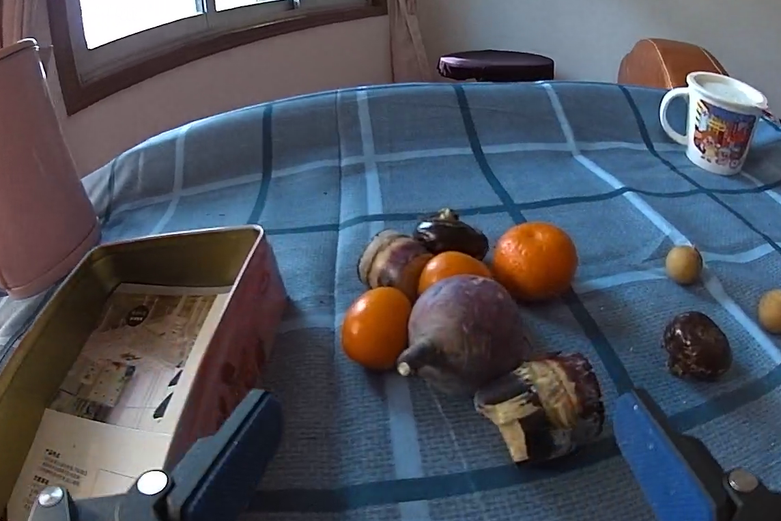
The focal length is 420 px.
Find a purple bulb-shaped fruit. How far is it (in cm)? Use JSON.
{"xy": [466, 334], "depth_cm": 15.9}
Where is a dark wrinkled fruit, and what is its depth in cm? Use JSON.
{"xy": [696, 345], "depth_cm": 17.0}
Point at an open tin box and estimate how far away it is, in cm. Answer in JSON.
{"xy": [117, 253], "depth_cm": 22.2}
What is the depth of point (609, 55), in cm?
208.4
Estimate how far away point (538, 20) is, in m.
2.092
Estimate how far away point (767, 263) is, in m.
0.256
